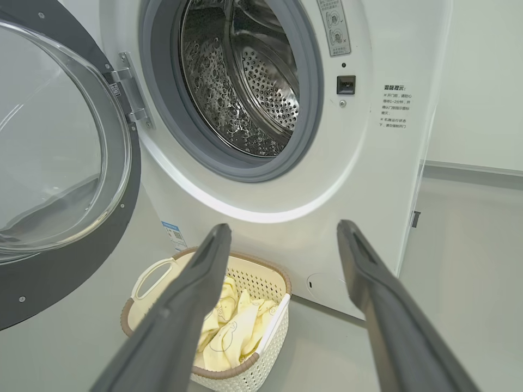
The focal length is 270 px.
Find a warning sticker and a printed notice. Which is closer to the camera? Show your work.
Warning sticker: pixel (172, 229), depth: about 68.7 cm
Printed notice: pixel (397, 101), depth: about 28.7 cm
Depths: 28.7 < 68.7
Closer: printed notice
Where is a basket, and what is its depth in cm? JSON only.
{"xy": [257, 275], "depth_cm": 55.2}
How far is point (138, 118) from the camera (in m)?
0.499
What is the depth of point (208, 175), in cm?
53.7
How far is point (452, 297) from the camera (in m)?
0.572
